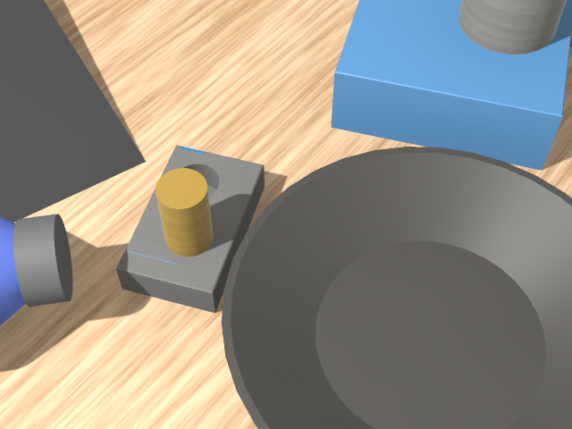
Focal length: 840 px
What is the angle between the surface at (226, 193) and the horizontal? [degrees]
0
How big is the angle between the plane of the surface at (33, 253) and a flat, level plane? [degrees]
24
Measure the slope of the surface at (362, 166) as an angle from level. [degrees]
33
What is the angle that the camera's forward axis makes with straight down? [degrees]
36
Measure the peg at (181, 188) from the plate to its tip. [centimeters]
2.9
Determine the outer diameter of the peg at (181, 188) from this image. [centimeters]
1.8
